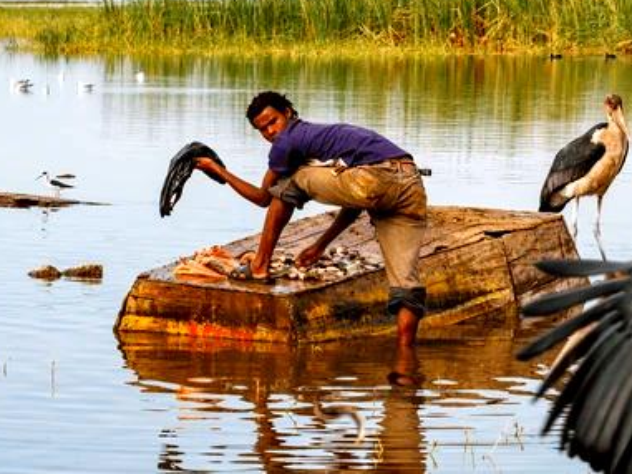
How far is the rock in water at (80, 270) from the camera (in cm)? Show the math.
Edges: (61, 271), (103, 271)
Physical size ≈ 29.6 cm
Apparent size = 103 - 61 = 42 px
Focal length ≈ 2160 px
Distance = focal length · physical size / apparent size = 2160 · 29.6 / 42 = 1522.3 cm
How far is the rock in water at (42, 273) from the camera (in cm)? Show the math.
Edges: (27, 272), (62, 272)
Physical size ≈ 24.3 cm
Apparent size = 62 - 27 = 35 px
Distance = focal length · physical size / apparent size = 2160 · 24.3 / 35 = 1499.7 cm
